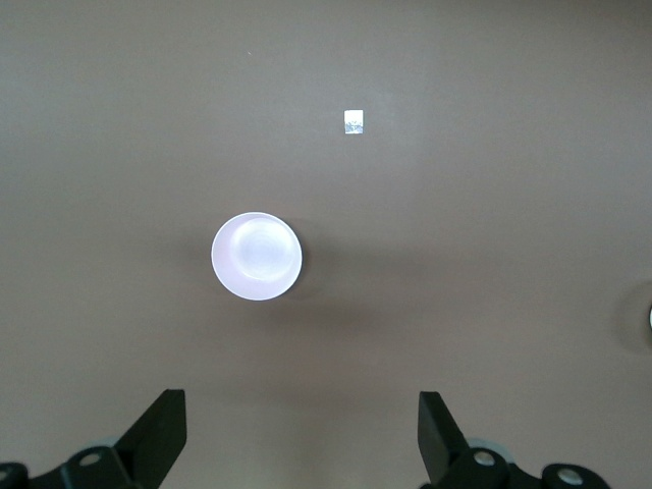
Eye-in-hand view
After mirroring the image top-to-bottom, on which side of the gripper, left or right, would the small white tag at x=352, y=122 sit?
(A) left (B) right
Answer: B
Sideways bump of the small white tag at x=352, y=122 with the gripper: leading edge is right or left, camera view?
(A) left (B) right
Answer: B
